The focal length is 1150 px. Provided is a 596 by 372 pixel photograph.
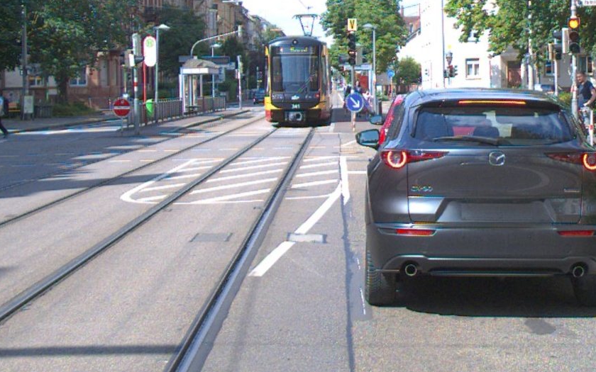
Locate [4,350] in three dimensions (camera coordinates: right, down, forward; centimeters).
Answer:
(-174, 93, 725)

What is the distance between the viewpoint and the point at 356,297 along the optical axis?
856 centimetres

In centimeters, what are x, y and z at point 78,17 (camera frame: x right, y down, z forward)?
(-1347, -996, 7234)

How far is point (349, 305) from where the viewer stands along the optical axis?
829 centimetres

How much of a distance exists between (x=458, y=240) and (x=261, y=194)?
935 cm

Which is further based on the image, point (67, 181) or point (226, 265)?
point (67, 181)

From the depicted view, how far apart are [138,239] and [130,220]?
1756 mm

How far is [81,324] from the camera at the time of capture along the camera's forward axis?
7.83 metres

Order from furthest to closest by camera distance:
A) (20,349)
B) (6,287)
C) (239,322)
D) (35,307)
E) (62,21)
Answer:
(62,21)
(6,287)
(35,307)
(239,322)
(20,349)

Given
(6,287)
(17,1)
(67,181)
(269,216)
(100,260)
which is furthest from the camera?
(17,1)

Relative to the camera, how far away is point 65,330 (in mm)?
7567

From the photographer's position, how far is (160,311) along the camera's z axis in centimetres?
817

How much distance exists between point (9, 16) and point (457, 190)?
54.2 metres

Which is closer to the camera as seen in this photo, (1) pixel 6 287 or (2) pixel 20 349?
(2) pixel 20 349

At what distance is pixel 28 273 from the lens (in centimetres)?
1018

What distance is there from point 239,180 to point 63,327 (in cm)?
1195

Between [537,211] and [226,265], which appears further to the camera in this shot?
[226,265]

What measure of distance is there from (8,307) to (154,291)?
1.06 metres

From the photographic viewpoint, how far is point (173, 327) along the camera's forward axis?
7675mm

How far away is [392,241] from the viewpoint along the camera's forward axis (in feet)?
25.4

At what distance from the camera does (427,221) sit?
25.1 feet

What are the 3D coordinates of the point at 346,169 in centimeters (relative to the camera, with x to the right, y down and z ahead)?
(93, -29, 2182)

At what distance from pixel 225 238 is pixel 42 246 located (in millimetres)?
1783
